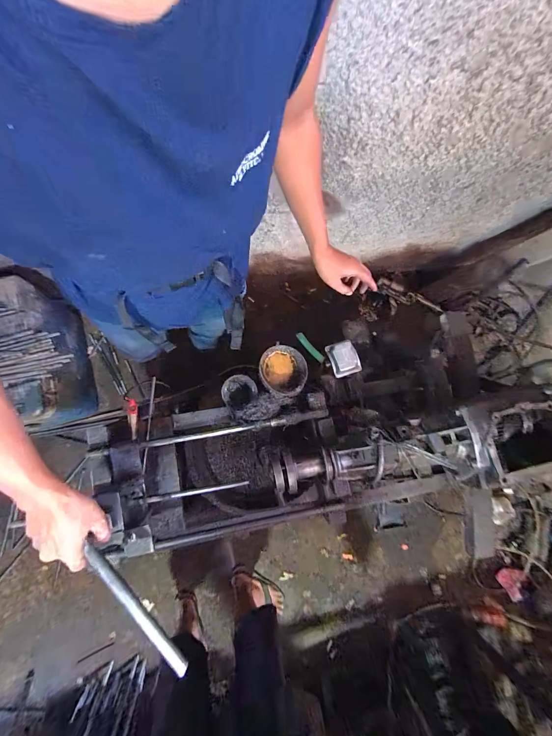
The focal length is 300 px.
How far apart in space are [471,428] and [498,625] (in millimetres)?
1285

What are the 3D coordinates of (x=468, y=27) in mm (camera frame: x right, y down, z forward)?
(353, -622, 543)

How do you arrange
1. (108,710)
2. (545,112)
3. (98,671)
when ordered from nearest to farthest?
(545,112) < (108,710) < (98,671)

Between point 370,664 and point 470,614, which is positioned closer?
point 370,664

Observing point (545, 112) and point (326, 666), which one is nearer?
point (545, 112)

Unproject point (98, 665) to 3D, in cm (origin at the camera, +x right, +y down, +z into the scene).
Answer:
(-71.0, 119.4, 119.0)

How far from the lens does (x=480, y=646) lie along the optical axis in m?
1.221

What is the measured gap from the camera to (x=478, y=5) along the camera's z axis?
51.2 centimetres

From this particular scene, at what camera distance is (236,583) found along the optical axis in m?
1.194

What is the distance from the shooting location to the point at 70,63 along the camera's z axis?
0.146m

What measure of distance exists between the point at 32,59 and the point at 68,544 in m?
0.484

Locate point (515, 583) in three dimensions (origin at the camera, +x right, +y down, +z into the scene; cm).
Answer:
(106.2, 95.6, 131.4)

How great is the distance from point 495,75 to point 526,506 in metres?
1.609

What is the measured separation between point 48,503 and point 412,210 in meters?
1.239

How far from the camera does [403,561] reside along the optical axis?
1.299 m

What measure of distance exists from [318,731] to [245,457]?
946 mm

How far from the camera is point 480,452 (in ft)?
1.951

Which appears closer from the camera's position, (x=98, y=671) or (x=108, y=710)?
(x=108, y=710)

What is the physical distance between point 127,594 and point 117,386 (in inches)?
40.13

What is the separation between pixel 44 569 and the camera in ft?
3.987

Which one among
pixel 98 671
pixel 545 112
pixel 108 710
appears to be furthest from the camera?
pixel 98 671

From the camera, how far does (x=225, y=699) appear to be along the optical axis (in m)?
1.041

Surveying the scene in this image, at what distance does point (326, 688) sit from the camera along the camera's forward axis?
3.669 ft
